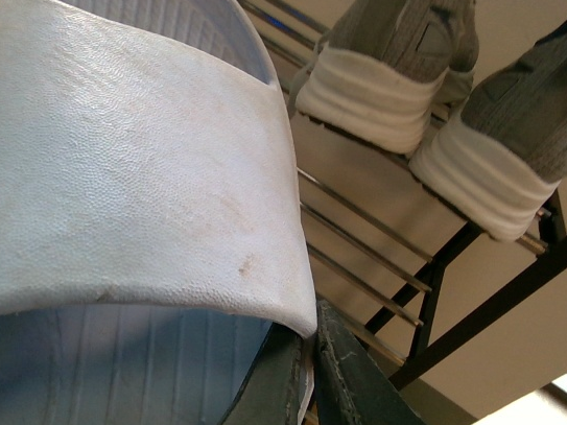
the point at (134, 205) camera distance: 7.0 cm
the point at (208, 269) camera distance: 7.0 cm
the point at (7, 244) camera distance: 6.2 cm
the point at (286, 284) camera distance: 8.2 cm
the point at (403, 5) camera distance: 22.8 cm
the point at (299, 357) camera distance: 7.7 cm
